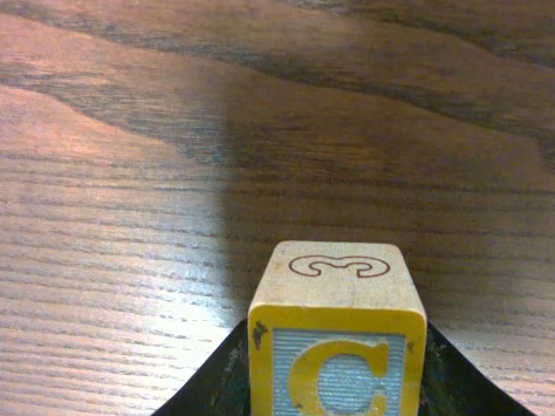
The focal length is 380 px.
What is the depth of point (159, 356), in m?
0.102
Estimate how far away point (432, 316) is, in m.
0.095
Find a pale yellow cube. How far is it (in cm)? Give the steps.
Location: (336, 309)
Endpoints: (248, 331), (425, 331)
Apparent size = 425 − 248 = 177 px
Real size ≈ 3.3 cm
Distance from the camera = focal length × real size / apparent size = 380 × 3.3 / 177 = 7.1 cm
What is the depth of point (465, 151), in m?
0.084
